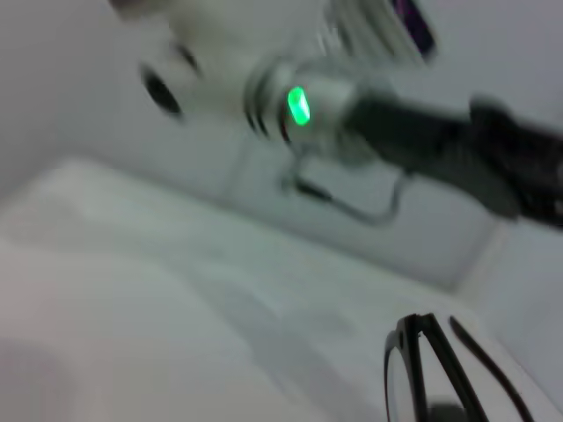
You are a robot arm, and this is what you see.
<question>Distance from the spot at pixel (255,401) to the spot at pixel (135,326) (centimetres)?</question>
<answer>10.8 cm.</answer>
<question>More than 23 cm between the camera and the spot at pixel (504,398)?</question>
<answer>Yes.</answer>
<question>I want the one farther from the camera, the spot at pixel (135,326) or the spot at pixel (350,313).</question>
<answer>The spot at pixel (350,313).</answer>
